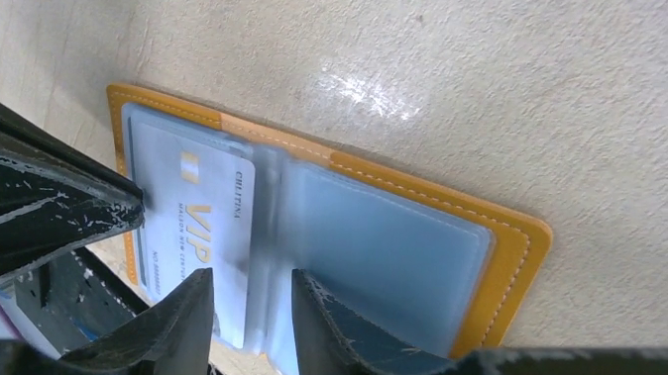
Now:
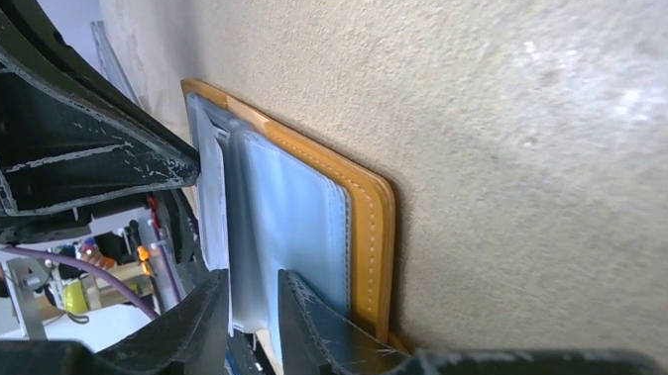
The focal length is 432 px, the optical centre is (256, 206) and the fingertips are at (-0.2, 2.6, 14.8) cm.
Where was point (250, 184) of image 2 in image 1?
[282, 212]
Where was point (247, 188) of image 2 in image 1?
[278, 215]
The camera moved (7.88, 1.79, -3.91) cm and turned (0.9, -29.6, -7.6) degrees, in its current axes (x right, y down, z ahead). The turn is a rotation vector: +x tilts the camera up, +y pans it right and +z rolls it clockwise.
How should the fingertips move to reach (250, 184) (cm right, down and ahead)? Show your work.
Match in image 1: (282, 212)
Lens distortion: small
With the camera's turn undone = (282, 212) rotated by (-0.9, 29.6, 7.6) degrees = (534, 242)
Disparity in x = 534 - 250 = 284 px
Pixels from centre = 534 - 256 = 278 px
Depth = (focal length * move right - pixels from centre * move ahead) / disparity = (432 * 7.88 - 278 * (-3.91)) / 284 = (3404.16 - (-1086.98)) / 284 = 4491.14 / 284 = 15.8 cm
Right of the camera = (x - centre x) * depth / focal length = (250 - 256) * 15.8 / 432 = -0.2 cm
Down from the camera = (y - centre y) * depth / focal length = (184 - 206) * 15.8 / 432 = -0.8 cm
Offset = (right, down, depth) - fingertips = (-0.2, -0.8, 15.8) - (-0.2, 2.6, 14.8) = (0.0, -3.4, 1.0) cm
Is that point where the fingertips would close? no
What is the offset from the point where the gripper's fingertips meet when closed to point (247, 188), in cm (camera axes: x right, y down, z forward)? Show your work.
Match in image 1: (278, 215)
Lens distortion: small
With the camera's turn undone = (278, 215) rotated by (-0.9, 29.6, 7.6) degrees = (528, 245)
Disparity in x = 528 - 247 = 281 px
Pixels from centre = 528 - 256 = 272 px
Depth = (focal length * move right - pixels from centre * move ahead) / disparity = (432 * 7.88 - 272 * (-3.91)) / 281 = (3404.16 - (-1063.52)) / 281 = 4467.68 / 281 = 15.9 cm
Right of the camera = (x - centre x) * depth / focal length = (247 - 256) * 15.9 / 432 = -0.3 cm
Down from the camera = (y - centre y) * depth / focal length = (188 - 206) * 15.9 / 432 = -0.7 cm
Offset = (right, down, depth) - fingertips = (-0.3, -0.7, 15.9) - (-0.2, 2.6, 14.8) = (-0.1, -3.3, 1.1) cm
Is that point where the fingertips would close? no
